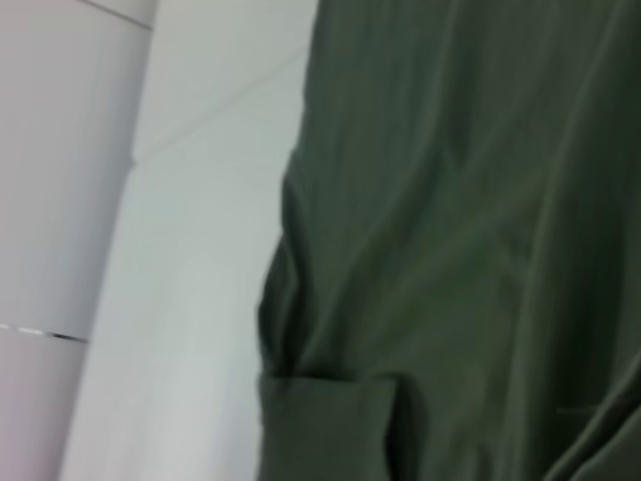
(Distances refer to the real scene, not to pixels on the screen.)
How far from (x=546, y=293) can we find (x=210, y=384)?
12.76 inches

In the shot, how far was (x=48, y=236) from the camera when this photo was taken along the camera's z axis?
0.876 m

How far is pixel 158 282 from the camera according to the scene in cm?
70.7

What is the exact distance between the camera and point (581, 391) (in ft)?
0.927

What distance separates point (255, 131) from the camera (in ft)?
1.986

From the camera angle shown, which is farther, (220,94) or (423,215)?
(220,94)

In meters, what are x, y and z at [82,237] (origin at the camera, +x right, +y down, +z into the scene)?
(-0.277, -0.003, 0.896)

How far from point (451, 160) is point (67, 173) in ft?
2.049

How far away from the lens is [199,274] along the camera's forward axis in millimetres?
627

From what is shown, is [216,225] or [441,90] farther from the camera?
[216,225]

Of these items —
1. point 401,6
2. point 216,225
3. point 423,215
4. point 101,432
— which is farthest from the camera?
point 101,432

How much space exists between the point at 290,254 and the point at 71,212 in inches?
19.24

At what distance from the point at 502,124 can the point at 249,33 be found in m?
0.363

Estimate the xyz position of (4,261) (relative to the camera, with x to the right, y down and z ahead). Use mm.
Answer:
(-348, 24, 850)

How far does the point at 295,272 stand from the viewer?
47.7 centimetres

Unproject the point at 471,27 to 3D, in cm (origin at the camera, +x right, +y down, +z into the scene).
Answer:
(7.8, -11.0, 40.0)

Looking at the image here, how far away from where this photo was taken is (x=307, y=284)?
1.544ft

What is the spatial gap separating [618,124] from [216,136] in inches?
17.01

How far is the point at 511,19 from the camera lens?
0.375 metres

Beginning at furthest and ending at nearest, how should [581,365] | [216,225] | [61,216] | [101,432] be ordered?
[61,216] → [101,432] → [216,225] → [581,365]

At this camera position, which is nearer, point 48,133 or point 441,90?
point 441,90

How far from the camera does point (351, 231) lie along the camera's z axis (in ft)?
1.457

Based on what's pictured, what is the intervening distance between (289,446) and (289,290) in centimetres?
9.7
